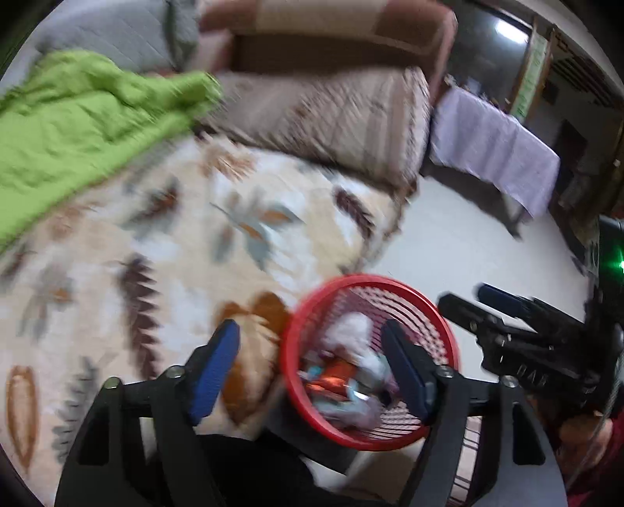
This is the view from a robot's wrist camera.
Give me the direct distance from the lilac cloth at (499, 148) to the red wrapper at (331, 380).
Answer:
Straight line: 1.779 m.
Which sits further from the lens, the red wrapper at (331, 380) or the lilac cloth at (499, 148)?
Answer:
That's the lilac cloth.
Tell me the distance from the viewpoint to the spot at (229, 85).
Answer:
Approximately 0.575 m.
